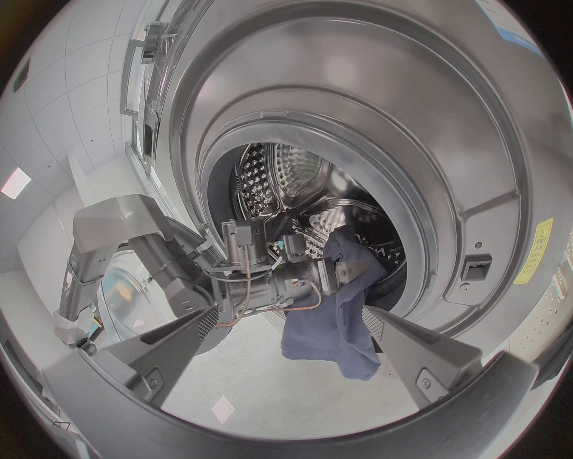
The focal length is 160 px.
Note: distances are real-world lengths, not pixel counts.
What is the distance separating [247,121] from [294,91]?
4.3cm

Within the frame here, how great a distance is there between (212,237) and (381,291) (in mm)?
327

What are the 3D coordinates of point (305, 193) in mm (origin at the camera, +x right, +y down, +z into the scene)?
(59, -109, 480)

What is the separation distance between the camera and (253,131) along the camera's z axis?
0.337 ft

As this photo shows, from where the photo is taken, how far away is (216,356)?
572 millimetres

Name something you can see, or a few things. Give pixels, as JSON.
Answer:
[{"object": "garment", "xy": [335, 335]}]

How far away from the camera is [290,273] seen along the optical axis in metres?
0.195

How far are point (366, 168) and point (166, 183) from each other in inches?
14.91

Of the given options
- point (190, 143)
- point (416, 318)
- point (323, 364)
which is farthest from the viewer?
point (323, 364)

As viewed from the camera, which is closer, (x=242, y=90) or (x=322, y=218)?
(x=242, y=90)

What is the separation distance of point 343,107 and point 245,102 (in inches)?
2.96

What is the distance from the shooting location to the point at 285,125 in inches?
3.47

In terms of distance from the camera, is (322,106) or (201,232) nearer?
(322,106)

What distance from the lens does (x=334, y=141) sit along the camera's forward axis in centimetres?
7.9

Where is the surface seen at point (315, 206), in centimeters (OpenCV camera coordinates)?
(9.1, -6.9, 48.6)

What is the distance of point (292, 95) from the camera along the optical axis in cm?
7.8

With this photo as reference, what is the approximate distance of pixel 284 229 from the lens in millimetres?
510

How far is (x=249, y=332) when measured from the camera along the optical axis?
647mm
